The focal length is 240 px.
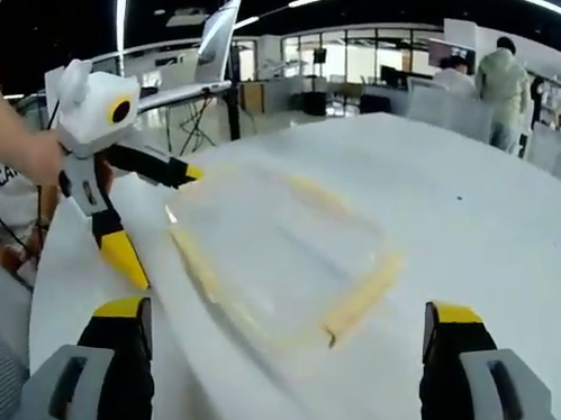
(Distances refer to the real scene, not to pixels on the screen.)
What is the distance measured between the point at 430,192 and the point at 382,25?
5.91 m

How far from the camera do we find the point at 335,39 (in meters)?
4.49

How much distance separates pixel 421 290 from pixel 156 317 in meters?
0.23

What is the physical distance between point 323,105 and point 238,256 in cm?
475.6

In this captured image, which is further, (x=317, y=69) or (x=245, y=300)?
(x=317, y=69)

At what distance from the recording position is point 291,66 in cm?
468.0

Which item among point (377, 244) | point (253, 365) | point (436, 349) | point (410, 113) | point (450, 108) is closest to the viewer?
point (436, 349)

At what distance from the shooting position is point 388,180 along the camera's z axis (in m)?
0.37

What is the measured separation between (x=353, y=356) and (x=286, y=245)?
0.14m

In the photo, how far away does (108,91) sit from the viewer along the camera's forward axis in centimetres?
14.1

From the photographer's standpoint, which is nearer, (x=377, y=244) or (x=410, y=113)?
(x=377, y=244)

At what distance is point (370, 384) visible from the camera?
120 millimetres

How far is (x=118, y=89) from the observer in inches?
5.91

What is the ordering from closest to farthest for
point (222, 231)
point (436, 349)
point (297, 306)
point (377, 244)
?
1. point (436, 349)
2. point (297, 306)
3. point (377, 244)
4. point (222, 231)

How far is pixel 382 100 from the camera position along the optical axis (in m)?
3.79

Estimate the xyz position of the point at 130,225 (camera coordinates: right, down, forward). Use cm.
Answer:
(-20.8, 2.3, 28.5)

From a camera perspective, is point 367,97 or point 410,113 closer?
point 410,113

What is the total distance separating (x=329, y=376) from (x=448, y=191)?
0.35 metres

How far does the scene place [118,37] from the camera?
3.38m

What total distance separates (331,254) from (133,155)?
233mm

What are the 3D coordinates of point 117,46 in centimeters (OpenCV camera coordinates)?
(-387.3, -377.8, 360.5)

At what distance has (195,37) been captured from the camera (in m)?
4.34

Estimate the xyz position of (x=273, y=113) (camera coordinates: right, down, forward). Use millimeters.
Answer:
(-143, -2004, 4701)
